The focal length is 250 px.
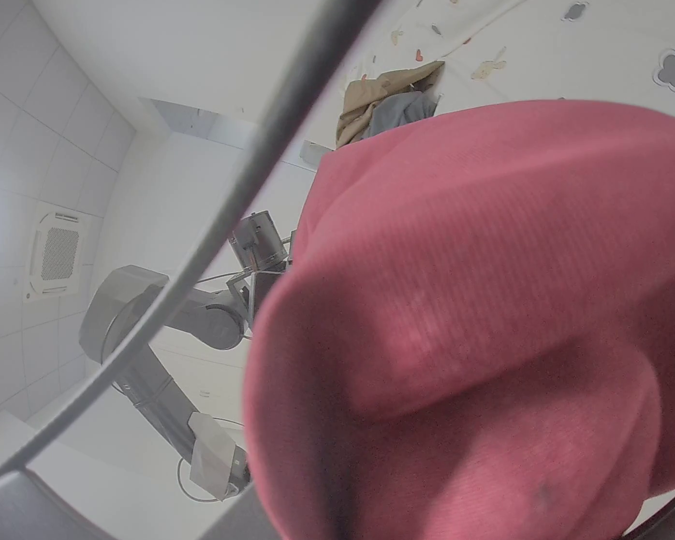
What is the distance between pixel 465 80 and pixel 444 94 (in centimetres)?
7.1

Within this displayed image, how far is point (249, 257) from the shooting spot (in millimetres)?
274

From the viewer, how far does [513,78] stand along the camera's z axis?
0.832ft

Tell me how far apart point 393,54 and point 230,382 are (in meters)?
3.162

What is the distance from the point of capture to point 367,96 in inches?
21.15

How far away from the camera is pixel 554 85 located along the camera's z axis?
0.606ft

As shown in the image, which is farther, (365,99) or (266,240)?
(365,99)

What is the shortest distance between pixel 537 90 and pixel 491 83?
11.6 centimetres

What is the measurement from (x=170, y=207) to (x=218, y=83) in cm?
172.0

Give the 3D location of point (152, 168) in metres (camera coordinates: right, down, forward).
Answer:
(-2.361, -1.261, 2.688)

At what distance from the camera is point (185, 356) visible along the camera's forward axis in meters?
2.534

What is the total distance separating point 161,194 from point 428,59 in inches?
127.22

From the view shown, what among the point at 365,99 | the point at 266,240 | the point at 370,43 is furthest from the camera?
the point at 370,43

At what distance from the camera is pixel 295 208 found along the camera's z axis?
331.4 centimetres

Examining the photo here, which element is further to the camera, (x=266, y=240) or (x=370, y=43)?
(x=370, y=43)

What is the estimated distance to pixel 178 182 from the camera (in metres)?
2.794

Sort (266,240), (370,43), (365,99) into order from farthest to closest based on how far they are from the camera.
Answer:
(370,43)
(365,99)
(266,240)

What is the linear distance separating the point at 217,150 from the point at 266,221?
3.504 m

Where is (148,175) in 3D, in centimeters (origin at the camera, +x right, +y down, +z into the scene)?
(-238.5, -117.2, 266.0)

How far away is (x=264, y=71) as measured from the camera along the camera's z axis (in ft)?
4.470

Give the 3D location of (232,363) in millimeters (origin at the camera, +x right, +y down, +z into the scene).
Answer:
(-1217, 1050, 2688)

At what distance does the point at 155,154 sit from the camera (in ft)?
8.933
